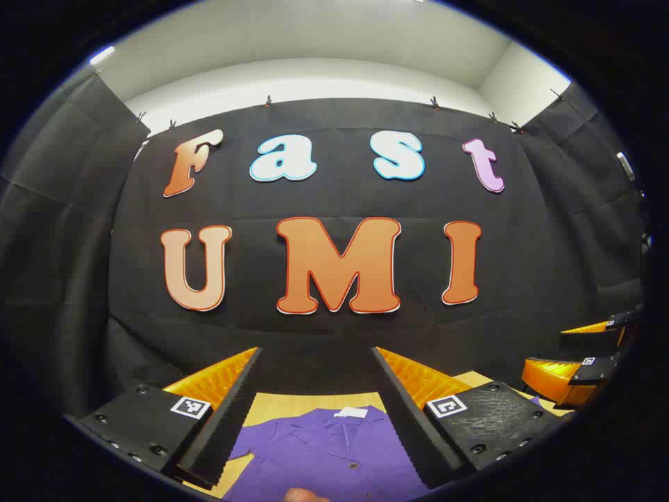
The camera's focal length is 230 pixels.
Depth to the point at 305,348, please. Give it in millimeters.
About 685 mm.
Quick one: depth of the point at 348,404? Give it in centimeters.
About 61.0 cm.
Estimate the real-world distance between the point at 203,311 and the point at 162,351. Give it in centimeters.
About 34.5 cm.
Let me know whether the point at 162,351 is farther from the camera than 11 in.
Yes.
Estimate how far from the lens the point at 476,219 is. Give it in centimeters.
About 73.1 cm.
